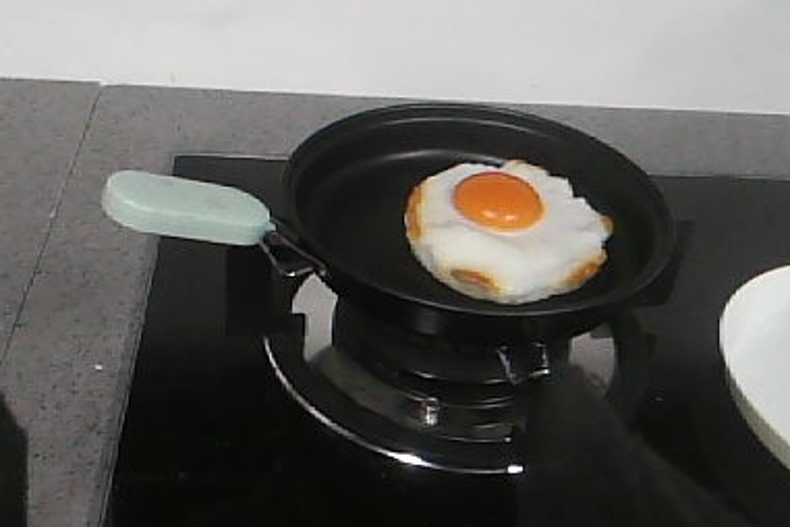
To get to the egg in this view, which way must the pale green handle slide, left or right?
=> right
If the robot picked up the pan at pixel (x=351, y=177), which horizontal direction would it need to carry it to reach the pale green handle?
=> left
